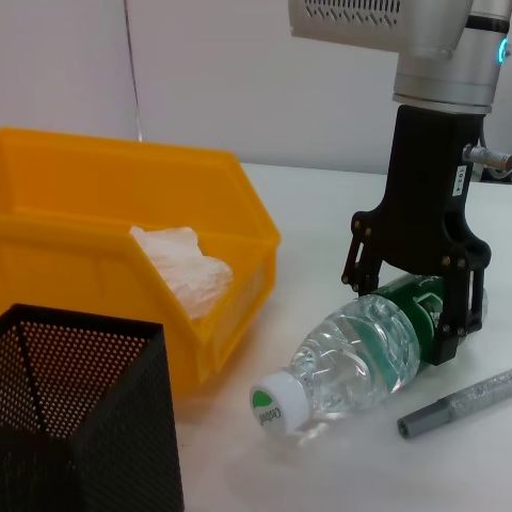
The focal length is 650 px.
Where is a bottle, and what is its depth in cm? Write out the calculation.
Location: (348, 362)
Edge pixels: (327, 316), (383, 399)
Apparent size = sqrt((383 - 327)**2 + (399 - 316)**2) = 100 px
Real size ~ 5.7 cm
Depth = focal length * real size / apparent size = 650 * 5.7 / 100 = 37.0 cm
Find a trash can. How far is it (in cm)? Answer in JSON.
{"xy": [124, 191], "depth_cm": 47.2}
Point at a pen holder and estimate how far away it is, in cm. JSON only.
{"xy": [81, 404], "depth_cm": 30.7}
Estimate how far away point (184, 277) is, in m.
0.430
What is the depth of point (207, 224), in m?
0.468
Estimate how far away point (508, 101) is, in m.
2.460
